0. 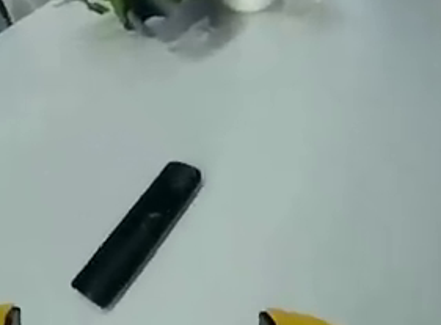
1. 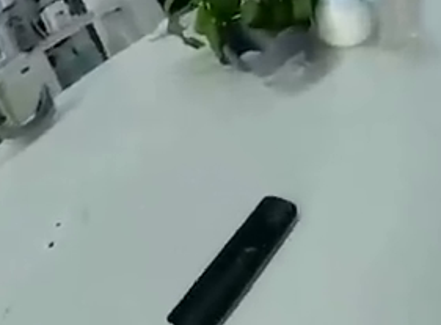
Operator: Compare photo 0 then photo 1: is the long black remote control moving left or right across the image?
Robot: Right.
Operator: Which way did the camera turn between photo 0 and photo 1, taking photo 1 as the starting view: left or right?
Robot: Right.
